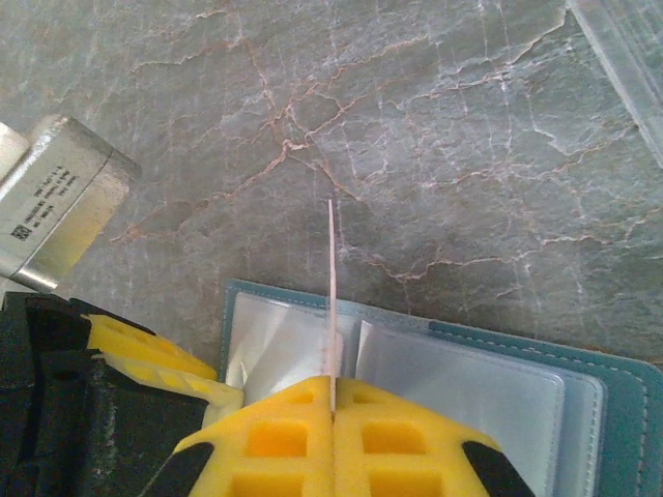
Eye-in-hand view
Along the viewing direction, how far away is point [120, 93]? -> 25.5 cm
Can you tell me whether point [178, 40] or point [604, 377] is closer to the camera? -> Point [604, 377]
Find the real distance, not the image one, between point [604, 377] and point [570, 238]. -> 3.7 cm
